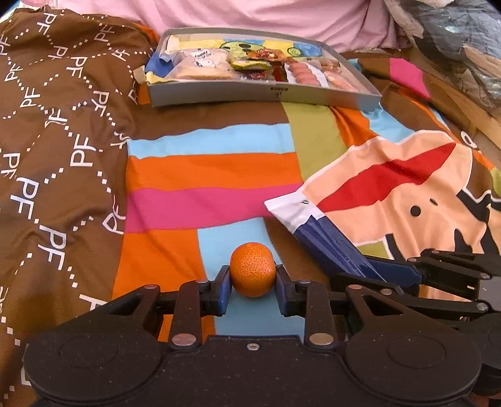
> How much is the width of the small orange mandarin at pixel x=253, y=269? (Unit: cm) Reply in plain English.
Side to side, the width of the small orange mandarin at pixel x=253, y=269 is about 2.8 centimetres.
> Depth-wise, the shallow grey tray at pixel x=259, y=92 or the patterned bedcover at pixel x=213, y=175: which comes first? Reply in plain English.
Depth-wise, of the shallow grey tray at pixel x=259, y=92 and the patterned bedcover at pixel x=213, y=175, the nearer is the patterned bedcover.
